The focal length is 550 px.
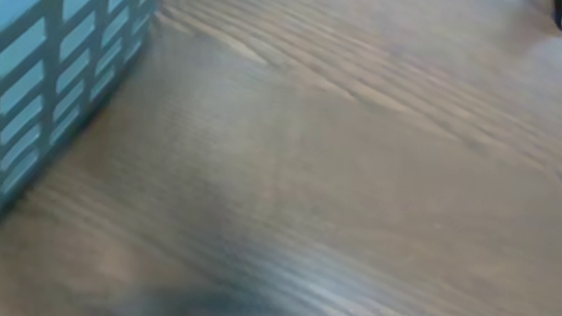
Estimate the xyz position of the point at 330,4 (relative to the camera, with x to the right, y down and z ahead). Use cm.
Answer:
(4.0, -12.9, 47.6)

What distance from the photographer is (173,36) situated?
40.1 cm

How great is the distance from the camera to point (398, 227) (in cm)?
37.0

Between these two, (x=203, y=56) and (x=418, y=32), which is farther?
(x=418, y=32)

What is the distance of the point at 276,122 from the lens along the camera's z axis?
1.266 feet

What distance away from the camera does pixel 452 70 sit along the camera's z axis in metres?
0.478

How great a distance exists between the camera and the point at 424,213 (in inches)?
15.08

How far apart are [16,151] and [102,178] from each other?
0.212 ft

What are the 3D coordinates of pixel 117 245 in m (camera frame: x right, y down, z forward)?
(-0.092, 0.049, 0.300)

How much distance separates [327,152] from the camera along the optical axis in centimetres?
38.5

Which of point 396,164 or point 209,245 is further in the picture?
point 396,164

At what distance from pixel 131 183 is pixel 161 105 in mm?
64

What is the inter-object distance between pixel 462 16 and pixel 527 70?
0.243 feet

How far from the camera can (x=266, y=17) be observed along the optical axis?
1.449 ft

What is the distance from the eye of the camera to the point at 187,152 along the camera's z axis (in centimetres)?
34.8

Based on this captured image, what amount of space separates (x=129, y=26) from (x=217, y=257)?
0.146 m

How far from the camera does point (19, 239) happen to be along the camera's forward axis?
28.3 centimetres

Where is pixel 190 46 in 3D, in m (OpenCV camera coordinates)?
(-0.067, -0.081, 0.400)

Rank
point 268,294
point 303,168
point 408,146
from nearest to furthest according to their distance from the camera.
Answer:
point 268,294 → point 303,168 → point 408,146

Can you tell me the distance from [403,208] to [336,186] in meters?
0.049

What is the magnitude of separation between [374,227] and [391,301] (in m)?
0.050

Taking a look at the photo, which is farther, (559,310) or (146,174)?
(559,310)

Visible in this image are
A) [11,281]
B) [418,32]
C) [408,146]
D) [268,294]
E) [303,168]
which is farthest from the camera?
[418,32]
